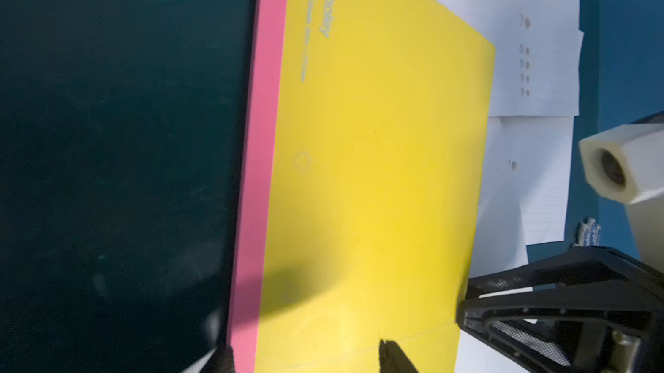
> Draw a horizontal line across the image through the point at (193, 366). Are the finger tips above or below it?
above
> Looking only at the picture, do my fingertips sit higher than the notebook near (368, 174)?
no
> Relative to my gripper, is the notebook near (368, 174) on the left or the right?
right
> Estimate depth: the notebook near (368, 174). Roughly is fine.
roughly 131 mm
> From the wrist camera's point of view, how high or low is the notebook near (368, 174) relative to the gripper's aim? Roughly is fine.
up 30 mm
